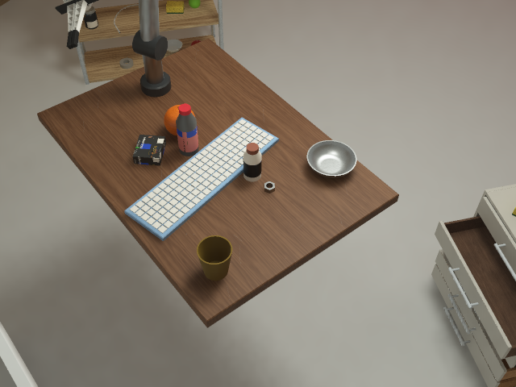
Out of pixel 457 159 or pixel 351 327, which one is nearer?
pixel 351 327

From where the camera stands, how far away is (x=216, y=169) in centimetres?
159.3

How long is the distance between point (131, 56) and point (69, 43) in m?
2.02

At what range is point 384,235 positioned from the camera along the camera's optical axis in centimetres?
262.2

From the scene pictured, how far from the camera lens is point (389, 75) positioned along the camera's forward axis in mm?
3312

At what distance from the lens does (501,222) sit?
2.08 metres

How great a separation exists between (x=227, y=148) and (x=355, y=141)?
1454mm

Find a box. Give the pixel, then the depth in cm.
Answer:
[149,150], 162.0 cm

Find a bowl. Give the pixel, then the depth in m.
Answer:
(331,159), 1.639 m

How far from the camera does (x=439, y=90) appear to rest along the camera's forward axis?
127.33 inches

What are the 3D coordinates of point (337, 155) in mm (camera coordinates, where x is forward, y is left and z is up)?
(1644, -208, 100)

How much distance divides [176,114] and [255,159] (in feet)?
0.86

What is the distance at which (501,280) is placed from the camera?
2134 mm

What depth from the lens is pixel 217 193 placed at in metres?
1.55

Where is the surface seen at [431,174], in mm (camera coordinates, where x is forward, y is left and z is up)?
(2849, -787, 86)

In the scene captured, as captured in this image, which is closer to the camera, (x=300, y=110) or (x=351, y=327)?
(x=351, y=327)

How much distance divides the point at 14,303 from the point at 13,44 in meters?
1.68

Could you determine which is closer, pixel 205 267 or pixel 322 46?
pixel 205 267

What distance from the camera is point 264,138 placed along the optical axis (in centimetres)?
167.4
